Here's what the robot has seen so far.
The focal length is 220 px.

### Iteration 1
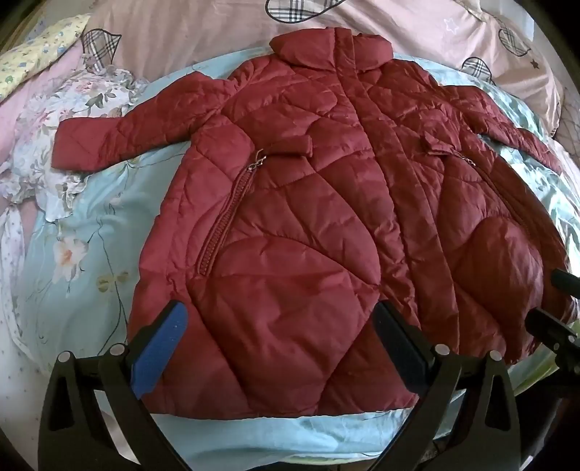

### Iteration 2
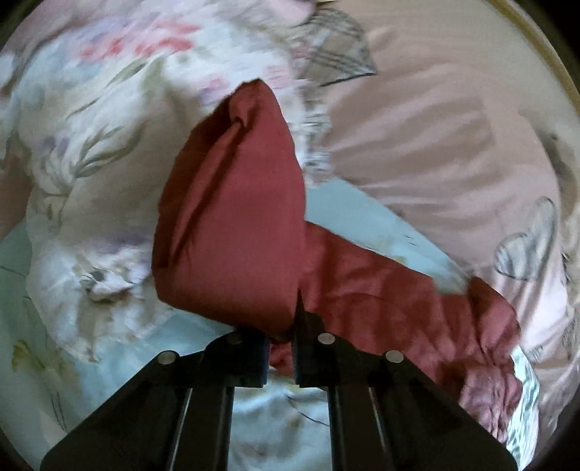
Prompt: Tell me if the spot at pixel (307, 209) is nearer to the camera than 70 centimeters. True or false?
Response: True.

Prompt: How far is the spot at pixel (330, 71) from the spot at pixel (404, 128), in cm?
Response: 14.7 centimeters.

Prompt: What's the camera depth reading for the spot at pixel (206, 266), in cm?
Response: 7.8 centimeters.

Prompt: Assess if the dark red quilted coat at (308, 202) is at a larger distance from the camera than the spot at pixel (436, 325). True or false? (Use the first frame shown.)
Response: True.

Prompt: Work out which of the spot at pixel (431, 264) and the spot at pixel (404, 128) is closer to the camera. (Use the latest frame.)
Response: The spot at pixel (404, 128).

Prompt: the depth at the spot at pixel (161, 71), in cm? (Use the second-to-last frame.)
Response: 41.1 centimeters.

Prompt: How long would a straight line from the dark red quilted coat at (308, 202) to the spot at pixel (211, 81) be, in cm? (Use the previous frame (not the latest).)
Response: 28.9 centimeters.

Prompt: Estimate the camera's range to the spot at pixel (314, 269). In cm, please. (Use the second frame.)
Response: 21.4 centimeters.

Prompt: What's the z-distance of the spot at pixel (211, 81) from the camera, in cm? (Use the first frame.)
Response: 30.2 centimeters.

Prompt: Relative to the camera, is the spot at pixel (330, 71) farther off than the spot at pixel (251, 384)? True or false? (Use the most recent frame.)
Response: True.

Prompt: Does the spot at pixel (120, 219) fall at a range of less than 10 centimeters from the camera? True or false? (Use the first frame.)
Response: False.

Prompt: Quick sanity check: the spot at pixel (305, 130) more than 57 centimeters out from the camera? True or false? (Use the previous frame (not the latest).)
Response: False.

